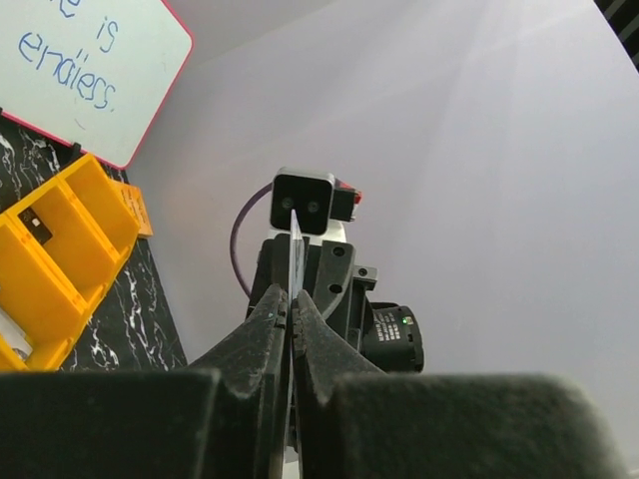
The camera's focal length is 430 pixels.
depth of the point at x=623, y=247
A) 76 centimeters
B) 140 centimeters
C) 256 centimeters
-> A
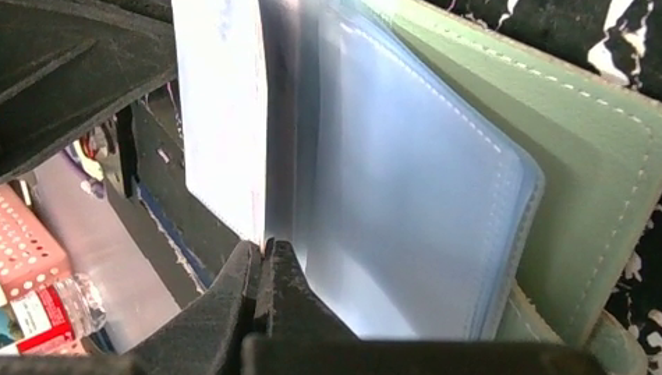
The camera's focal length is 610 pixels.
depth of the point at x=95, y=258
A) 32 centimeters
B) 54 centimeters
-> B
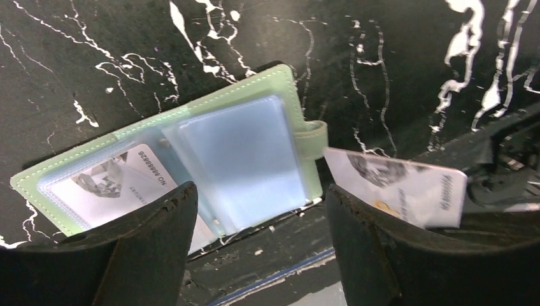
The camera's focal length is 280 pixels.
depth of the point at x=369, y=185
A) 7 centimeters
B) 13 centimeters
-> B
